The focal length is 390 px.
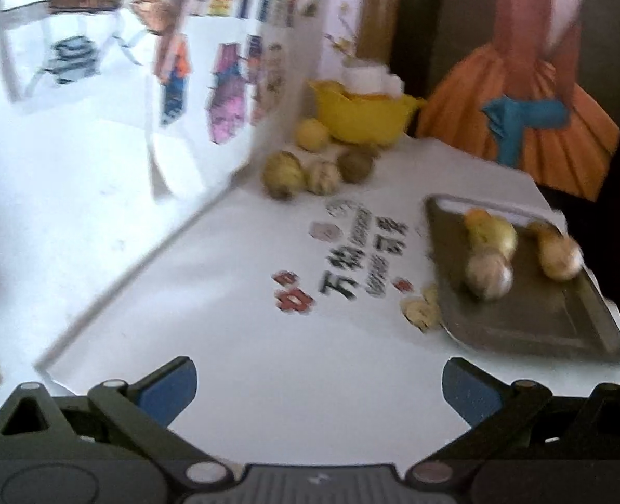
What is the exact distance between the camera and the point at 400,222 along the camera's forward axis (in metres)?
0.462

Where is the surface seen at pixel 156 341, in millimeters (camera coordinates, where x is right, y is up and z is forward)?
(-110, -63, 255)

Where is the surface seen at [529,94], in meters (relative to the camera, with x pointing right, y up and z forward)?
(0.583, 0.428, 0.849)

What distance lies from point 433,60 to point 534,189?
0.457 meters

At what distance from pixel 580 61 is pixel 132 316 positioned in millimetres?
1131

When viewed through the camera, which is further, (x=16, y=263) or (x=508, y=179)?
(x=508, y=179)

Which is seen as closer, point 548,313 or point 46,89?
point 46,89

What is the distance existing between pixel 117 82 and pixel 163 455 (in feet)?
0.858

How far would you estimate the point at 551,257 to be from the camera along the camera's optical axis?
1.206 feet

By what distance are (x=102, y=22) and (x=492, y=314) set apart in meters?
0.398

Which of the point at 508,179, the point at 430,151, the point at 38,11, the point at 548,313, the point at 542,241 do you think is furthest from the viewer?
the point at 430,151

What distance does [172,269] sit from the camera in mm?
325

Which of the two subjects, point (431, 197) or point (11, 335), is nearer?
point (11, 335)

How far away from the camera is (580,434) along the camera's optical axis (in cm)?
6.0

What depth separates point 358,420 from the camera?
0.226 metres

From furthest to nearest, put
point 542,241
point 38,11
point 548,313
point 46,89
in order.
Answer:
1. point 542,241
2. point 548,313
3. point 46,89
4. point 38,11

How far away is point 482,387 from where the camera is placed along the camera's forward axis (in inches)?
4.27

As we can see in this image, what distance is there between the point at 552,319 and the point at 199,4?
1.466 ft

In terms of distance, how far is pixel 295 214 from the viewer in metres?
0.447

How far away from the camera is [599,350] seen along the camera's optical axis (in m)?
0.286

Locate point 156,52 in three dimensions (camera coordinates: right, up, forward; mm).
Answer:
(-124, 162, 265)

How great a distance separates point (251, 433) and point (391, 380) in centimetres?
10.5

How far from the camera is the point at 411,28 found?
2.805 ft
